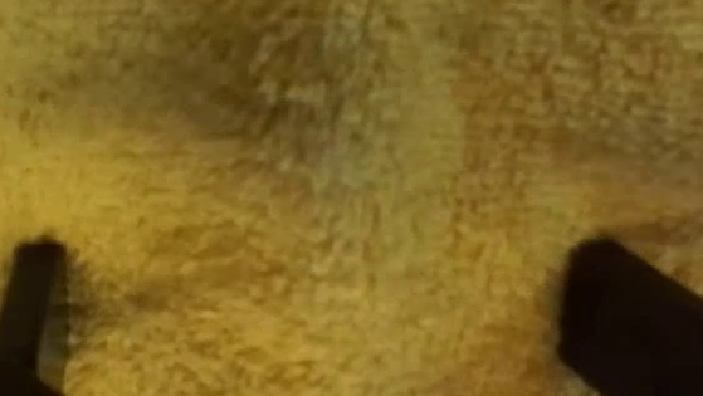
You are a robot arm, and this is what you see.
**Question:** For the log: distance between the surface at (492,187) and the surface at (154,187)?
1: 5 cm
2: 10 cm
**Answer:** 1

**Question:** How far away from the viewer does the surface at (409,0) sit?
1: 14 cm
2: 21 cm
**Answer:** 1

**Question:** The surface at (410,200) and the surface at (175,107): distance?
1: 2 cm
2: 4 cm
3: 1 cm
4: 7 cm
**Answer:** 2

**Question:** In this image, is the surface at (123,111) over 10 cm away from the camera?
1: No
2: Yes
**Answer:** 2

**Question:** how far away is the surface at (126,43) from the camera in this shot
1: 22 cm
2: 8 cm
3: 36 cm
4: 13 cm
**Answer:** 4

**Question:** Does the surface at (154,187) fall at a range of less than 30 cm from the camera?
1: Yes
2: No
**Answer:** 1

